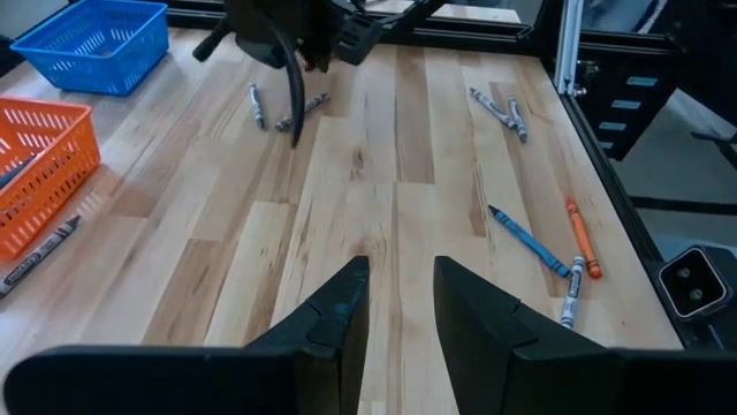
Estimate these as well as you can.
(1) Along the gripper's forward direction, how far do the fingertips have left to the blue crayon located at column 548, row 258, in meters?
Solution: Looking down the gripper's axis, the fingertips are behind the blue crayon located at column 548, row 258 by 0.195 meters.
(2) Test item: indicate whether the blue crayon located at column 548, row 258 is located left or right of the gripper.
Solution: With respect to the fingers, the blue crayon located at column 548, row 258 is located on the right.
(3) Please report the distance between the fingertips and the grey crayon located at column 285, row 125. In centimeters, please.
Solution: From the end effector fingertips to the grey crayon located at column 285, row 125 it is 35.6 centimeters.
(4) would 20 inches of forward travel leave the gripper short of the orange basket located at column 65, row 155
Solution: no
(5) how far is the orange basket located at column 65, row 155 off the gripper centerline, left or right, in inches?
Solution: The lateral shift required before the jaws line up with the orange basket located at column 65, row 155 is 11.0 inches to the left.
